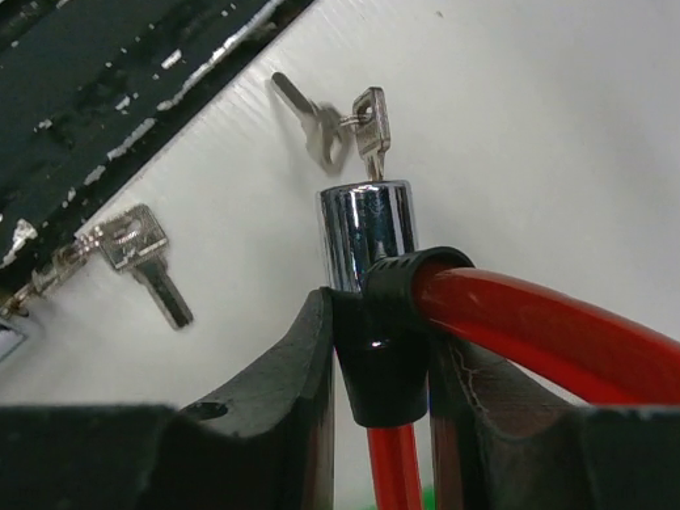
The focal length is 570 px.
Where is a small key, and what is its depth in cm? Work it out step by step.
Location: (131, 234)
Opposite edges: (120, 215), (176, 328)
Size in the image = √((176 − 120)² + (328 − 215)²) = 126 px
Real size ≈ 3.9 cm
Depth = focal length × real size ÷ size in the image = 570 × 3.9 ÷ 126 = 17.6 cm
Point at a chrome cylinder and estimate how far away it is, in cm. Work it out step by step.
Location: (366, 214)
Opposite edges: (324, 241), (414, 230)
Size in the image = √((414 − 324)² + (241 − 230)²) = 91 px
Real size ≈ 2.2 cm
Depth = focal length × real size ÷ size in the image = 570 × 2.2 ÷ 91 = 13.8 cm
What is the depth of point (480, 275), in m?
0.094
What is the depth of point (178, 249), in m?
0.179
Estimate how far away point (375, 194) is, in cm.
13.4
